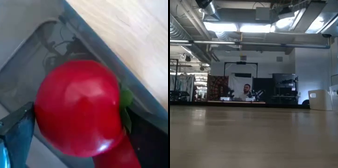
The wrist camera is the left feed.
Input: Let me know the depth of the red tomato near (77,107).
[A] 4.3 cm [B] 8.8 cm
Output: B
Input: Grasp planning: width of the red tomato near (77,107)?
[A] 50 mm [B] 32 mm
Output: A
